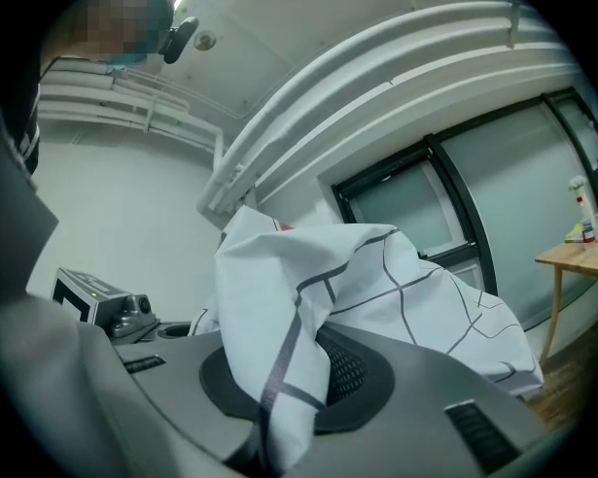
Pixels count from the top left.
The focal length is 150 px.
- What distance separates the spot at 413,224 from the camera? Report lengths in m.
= 0.935
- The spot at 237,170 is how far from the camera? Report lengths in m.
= 1.331
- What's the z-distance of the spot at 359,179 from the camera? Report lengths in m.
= 1.137
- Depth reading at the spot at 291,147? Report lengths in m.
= 0.933
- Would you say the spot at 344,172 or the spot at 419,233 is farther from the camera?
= spot at 344,172
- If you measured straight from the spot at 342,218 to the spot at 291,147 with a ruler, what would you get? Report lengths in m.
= 0.678
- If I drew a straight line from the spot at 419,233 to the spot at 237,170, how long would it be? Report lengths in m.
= 1.688
